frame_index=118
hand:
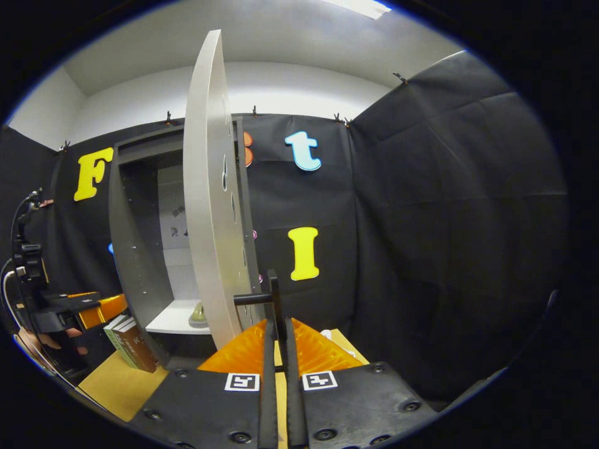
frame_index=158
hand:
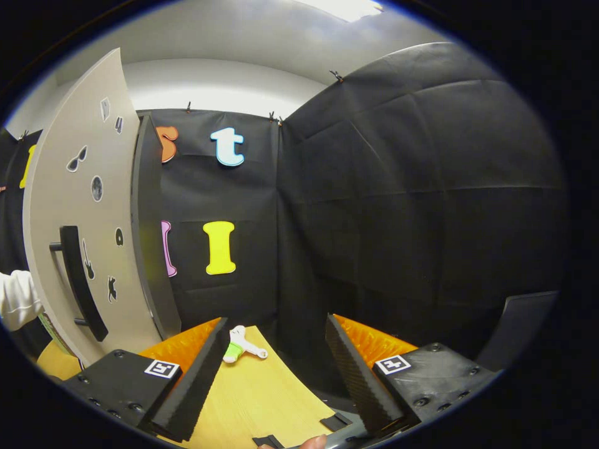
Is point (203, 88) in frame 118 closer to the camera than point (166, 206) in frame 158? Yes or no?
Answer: yes
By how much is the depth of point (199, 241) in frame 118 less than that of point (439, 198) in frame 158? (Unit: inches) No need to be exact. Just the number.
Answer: 13
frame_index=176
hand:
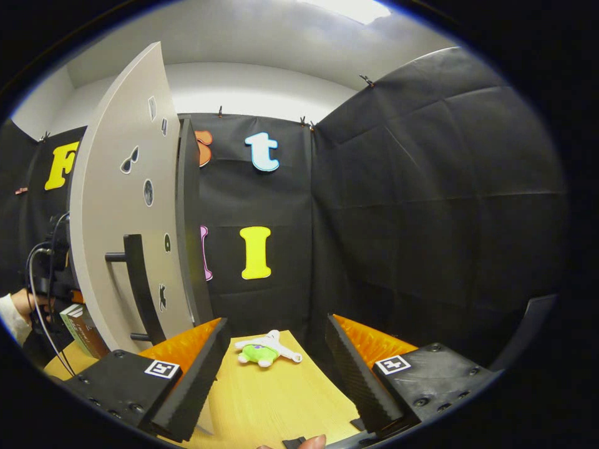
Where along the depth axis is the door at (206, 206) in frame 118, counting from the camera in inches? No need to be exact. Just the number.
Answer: 4
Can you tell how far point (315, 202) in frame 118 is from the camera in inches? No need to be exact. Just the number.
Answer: 42
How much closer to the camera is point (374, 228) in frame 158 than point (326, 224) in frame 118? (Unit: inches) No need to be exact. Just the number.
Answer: 19
